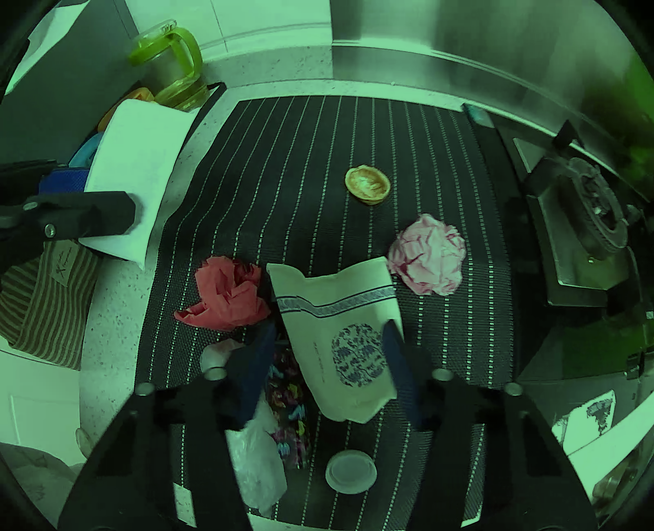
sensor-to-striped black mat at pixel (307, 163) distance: 218 mm
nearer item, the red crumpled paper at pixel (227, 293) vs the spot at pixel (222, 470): the spot at pixel (222, 470)
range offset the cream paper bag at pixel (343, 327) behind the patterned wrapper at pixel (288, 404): 26 mm
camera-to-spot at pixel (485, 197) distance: 194 mm
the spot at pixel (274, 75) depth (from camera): 281 mm
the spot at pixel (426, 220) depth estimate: 145 mm
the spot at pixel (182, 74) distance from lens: 255 mm
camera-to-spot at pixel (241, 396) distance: 69 mm
